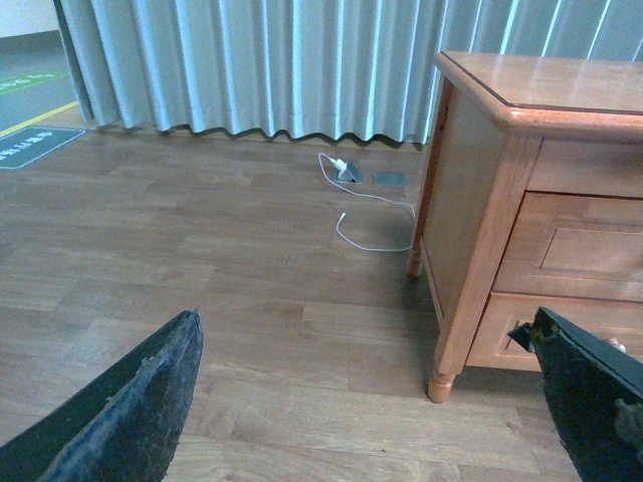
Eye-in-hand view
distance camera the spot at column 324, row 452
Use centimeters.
About 62.1 centimetres from the camera.
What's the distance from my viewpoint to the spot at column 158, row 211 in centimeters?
Maybe 123.2 centimetres.
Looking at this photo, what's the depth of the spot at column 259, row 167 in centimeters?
Estimated at 153.6 centimetres.
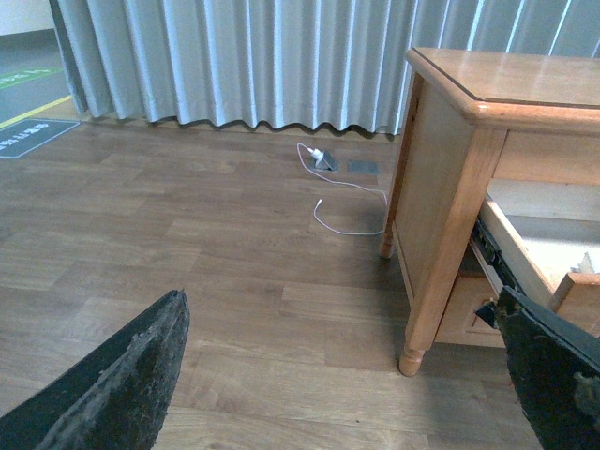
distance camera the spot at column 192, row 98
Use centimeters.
About 173.3 centimetres from the camera.
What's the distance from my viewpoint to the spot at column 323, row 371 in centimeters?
Maybe 70.7 centimetres.
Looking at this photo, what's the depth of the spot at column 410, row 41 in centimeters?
Estimated at 154.3 centimetres.
